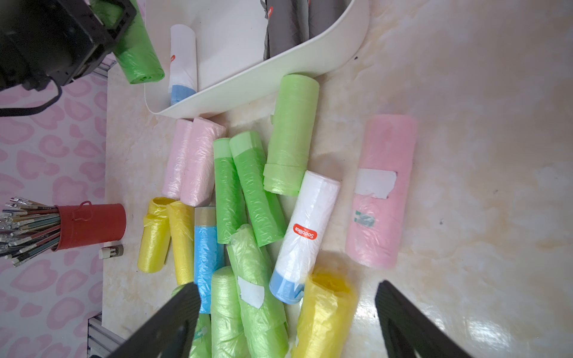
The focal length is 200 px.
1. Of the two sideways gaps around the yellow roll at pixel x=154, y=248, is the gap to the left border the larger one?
no
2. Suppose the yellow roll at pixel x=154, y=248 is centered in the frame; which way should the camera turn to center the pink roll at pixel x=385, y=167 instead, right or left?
right
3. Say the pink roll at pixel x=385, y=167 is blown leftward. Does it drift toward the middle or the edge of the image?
the middle
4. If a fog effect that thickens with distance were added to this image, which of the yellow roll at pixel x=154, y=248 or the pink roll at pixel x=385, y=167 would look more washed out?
the yellow roll
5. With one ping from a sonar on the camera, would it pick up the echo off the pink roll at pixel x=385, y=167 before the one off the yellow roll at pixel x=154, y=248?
yes
